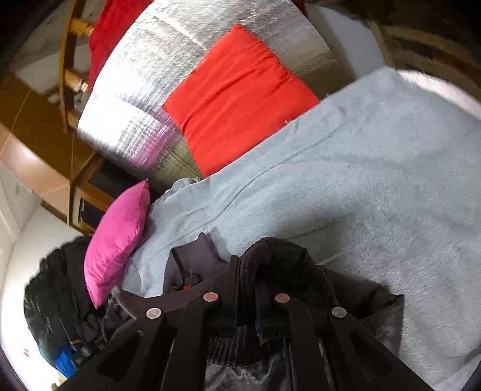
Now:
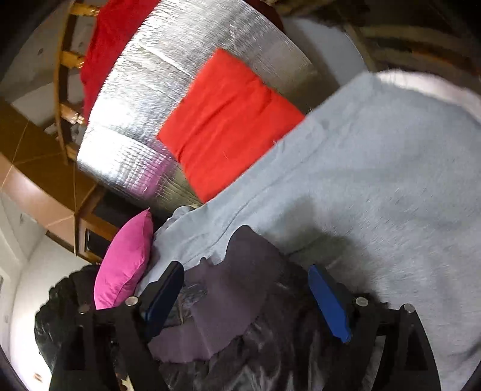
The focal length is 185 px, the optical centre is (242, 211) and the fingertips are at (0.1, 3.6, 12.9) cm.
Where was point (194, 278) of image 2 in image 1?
[191, 255]
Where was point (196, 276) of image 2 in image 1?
[192, 253]
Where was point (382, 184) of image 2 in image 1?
[397, 176]
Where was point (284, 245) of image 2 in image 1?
[292, 226]
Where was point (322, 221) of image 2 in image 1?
[334, 204]
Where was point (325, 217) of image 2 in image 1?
[338, 201]
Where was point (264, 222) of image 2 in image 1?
[272, 200]
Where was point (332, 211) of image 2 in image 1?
[346, 196]
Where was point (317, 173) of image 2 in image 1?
[331, 157]
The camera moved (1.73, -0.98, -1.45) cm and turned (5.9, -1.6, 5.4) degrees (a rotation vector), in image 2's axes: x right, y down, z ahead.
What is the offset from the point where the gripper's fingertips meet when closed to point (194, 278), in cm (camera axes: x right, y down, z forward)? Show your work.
Match in image 1: (191, 255)
Lens distortion: small
Corrected for the turn = (191, 255) rotated by (-5.9, 1.6, -5.4) degrees = (200, 280)
Disparity in x = 200 - 194 = 6 px, too small to triangulate
Depth ≈ 33.0 cm
Right of the camera ≈ -9.1 cm
Down from the camera ≈ 13.0 cm
From the fingertips = (right, down, depth) - fingertips = (-9.1, 13.0, 33.0) - (0.1, 3.6, 12.9) = (-9.2, 9.4, 20.1) cm
Between the fingers? no
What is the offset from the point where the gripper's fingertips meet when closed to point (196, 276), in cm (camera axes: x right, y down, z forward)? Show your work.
Match in image 1: (192, 253)
Lens distortion: small
Corrected for the turn = (192, 253) rotated by (-5.9, 1.6, -5.4) degrees = (201, 278)
Disparity in x = 201 - 196 = 5 px, too small to triangulate
Depth ≈ 33.4 cm
Right of the camera ≈ -9.0 cm
Down from the camera ≈ 12.6 cm
From the fingertips = (right, down, depth) - fingertips = (-9.0, 12.6, 33.4) - (0.1, 3.6, 12.9) = (-9.1, 9.0, 20.5) cm
Between the fingers? no
